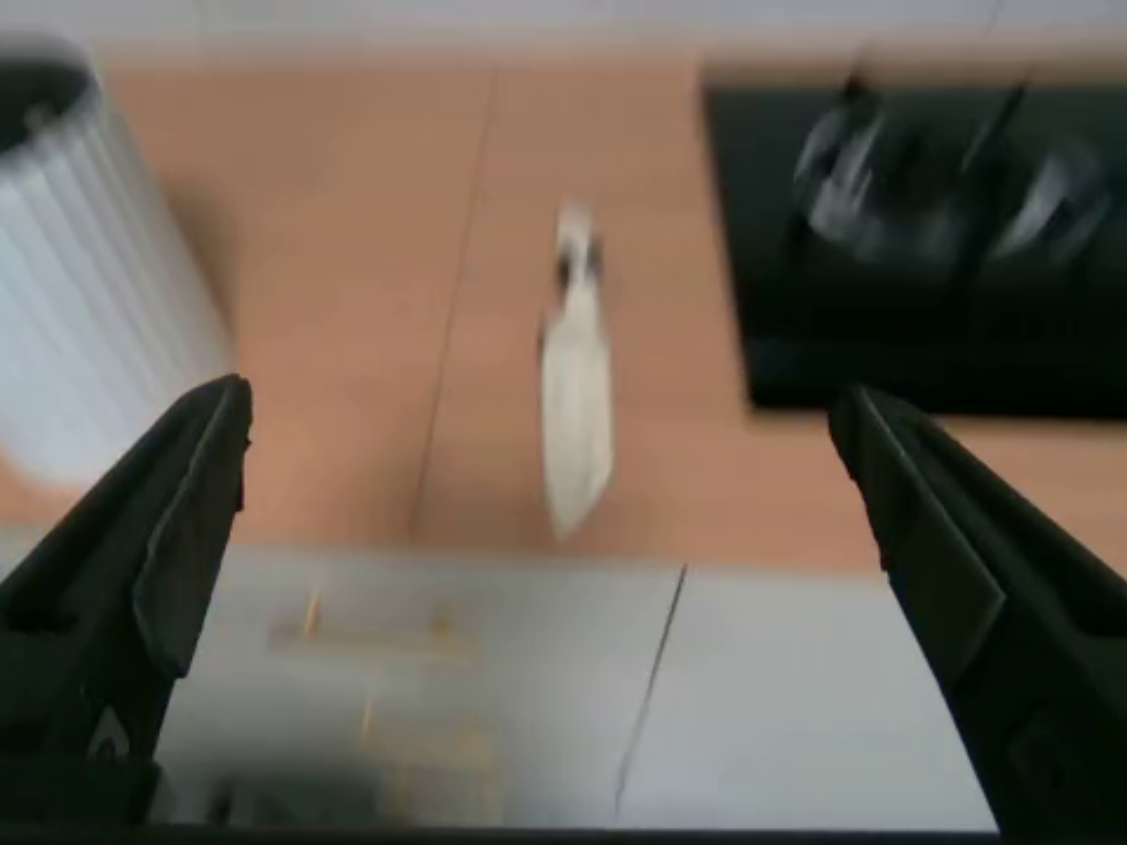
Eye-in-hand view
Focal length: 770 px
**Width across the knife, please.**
To fit around the knife, the fingers should spread 44 millimeters.

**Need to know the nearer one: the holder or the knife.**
Weighing the holder against the knife for camera distance, the nearer is the holder.

